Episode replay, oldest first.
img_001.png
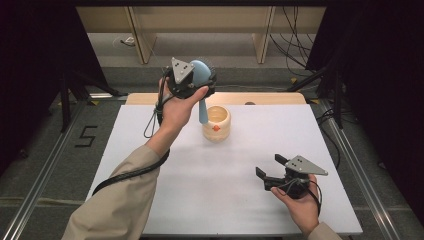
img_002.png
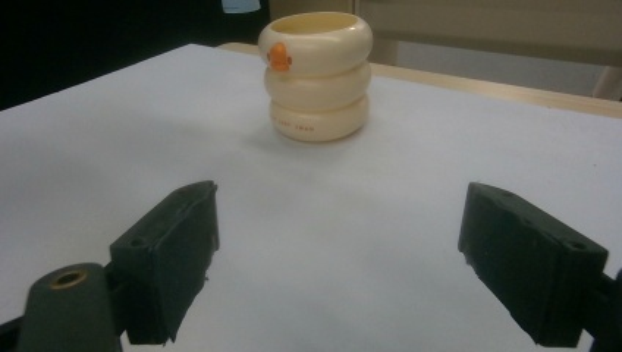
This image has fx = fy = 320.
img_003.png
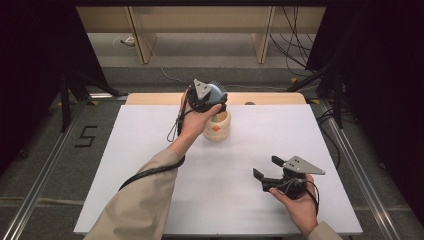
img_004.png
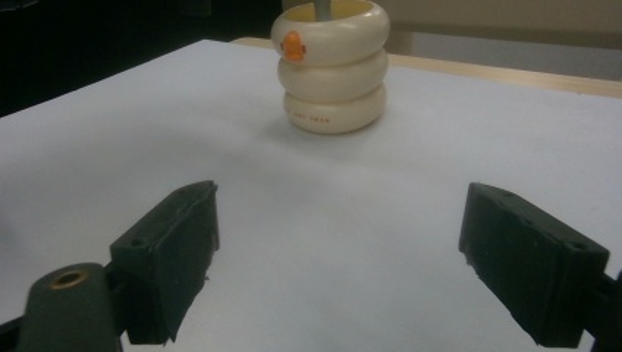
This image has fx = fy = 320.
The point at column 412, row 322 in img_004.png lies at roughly 0.163 m from the camera.
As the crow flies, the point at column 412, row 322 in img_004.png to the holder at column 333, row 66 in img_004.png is 0.196 m.
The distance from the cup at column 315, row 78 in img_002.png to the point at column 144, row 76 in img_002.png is 0.341 m.
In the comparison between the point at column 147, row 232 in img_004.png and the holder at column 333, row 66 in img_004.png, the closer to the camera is the point at column 147, row 232 in img_004.png.
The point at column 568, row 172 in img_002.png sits 0.258 m from the camera.
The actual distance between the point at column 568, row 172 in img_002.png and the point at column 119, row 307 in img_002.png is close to 0.318 m.
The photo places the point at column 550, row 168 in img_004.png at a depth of 0.240 m.
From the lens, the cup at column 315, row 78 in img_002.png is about 0.272 m away.
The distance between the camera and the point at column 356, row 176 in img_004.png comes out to 0.256 m.
